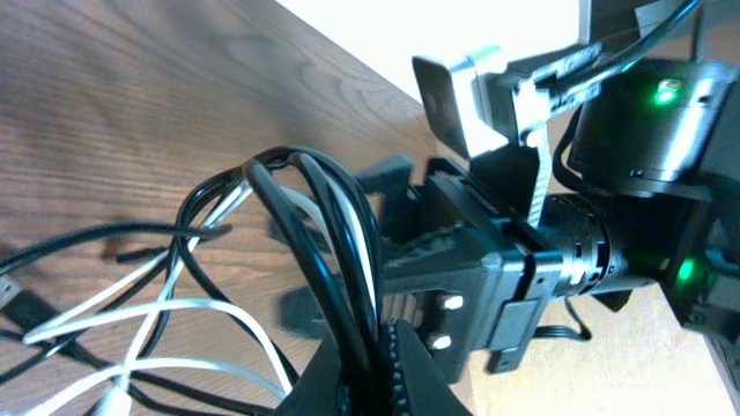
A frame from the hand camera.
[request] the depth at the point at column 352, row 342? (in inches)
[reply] 2.9 inches
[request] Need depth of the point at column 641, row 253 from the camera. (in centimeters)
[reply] 18.1 centimeters
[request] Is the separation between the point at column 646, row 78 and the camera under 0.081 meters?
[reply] no
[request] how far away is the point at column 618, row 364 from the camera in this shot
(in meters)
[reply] 0.804 meters
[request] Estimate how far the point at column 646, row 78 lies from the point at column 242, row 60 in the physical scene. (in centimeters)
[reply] 38.8 centimeters
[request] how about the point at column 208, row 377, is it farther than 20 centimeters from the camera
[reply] yes
